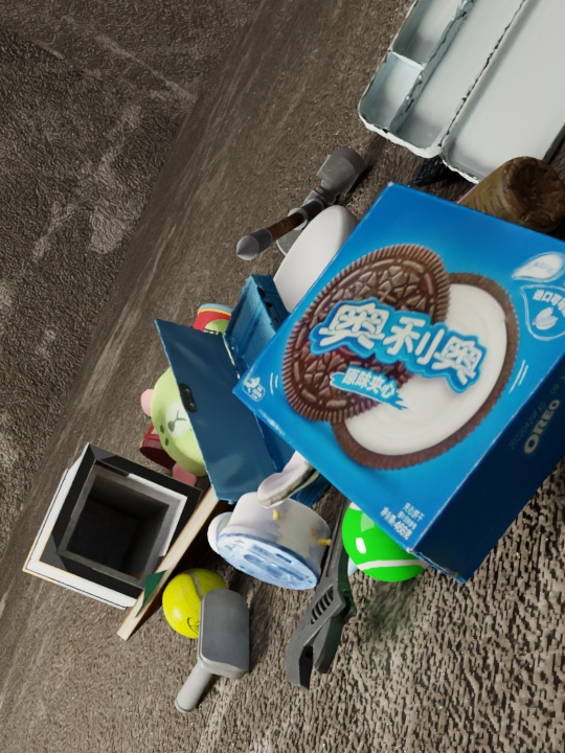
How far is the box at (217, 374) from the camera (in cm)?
88.4
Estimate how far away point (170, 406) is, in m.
1.22
